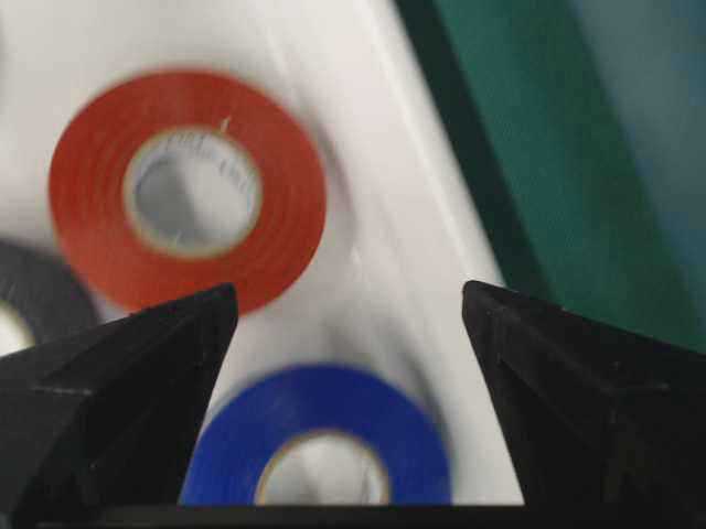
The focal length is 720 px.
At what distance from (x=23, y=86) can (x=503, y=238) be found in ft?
0.501

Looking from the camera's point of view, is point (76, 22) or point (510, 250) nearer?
point (76, 22)

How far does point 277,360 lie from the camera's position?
0.700ft

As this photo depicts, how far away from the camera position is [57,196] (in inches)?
7.36

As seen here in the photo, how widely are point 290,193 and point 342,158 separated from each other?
0.025 m

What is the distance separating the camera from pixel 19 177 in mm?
202

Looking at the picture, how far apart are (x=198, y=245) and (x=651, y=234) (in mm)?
154

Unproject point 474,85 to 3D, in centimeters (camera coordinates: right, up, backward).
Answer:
(4.2, 6.3, -23.6)

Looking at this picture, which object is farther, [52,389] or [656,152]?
[656,152]

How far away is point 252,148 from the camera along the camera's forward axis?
20.3 cm

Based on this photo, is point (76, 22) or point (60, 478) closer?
point (60, 478)

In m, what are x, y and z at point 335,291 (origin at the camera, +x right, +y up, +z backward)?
(-0.004, -0.005, -0.220)

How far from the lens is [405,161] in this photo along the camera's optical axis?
0.663ft

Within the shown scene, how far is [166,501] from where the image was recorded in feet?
0.385

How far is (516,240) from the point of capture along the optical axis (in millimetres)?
235

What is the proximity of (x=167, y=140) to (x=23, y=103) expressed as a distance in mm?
46

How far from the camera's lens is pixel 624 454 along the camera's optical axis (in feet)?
0.269

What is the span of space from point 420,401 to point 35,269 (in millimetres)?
112

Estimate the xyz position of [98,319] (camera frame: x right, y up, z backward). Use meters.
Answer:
(-0.064, -0.011, -0.184)

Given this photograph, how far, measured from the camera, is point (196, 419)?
0.432ft

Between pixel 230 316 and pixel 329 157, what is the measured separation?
3.20 inches

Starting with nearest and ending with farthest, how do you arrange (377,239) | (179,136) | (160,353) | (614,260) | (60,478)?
(60,478), (160,353), (179,136), (377,239), (614,260)

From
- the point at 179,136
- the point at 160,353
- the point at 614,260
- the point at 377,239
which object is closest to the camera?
the point at 160,353
